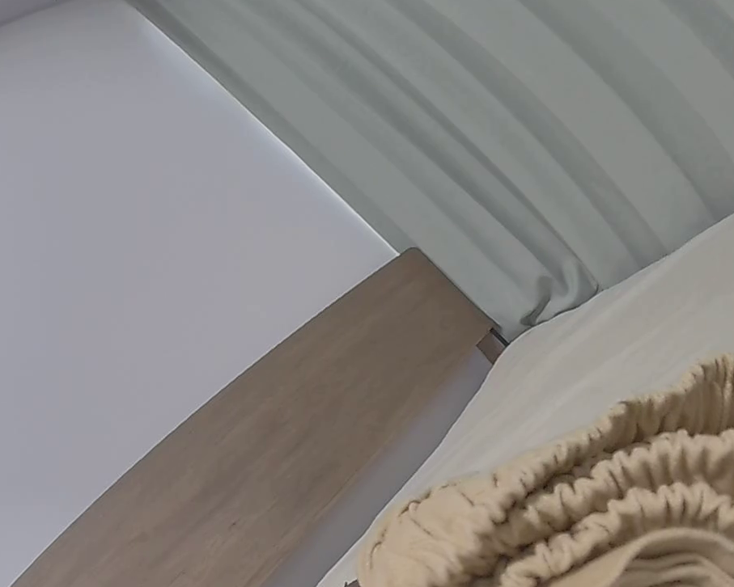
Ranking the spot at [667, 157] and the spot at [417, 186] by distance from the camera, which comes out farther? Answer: the spot at [417, 186]
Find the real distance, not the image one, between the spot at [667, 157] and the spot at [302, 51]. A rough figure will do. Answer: 112 centimetres
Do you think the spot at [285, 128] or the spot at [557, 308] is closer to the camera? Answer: the spot at [557, 308]
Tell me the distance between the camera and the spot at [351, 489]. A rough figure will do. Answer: 97 centimetres
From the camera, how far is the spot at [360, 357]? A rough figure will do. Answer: 117 centimetres
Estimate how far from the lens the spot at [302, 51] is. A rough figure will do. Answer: 132 centimetres
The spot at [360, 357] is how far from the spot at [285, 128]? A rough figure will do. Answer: 89 centimetres
